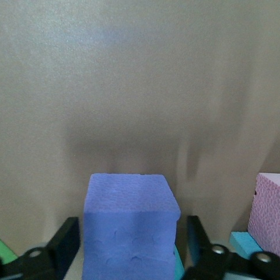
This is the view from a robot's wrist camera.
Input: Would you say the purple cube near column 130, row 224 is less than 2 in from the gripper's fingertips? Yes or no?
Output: Yes
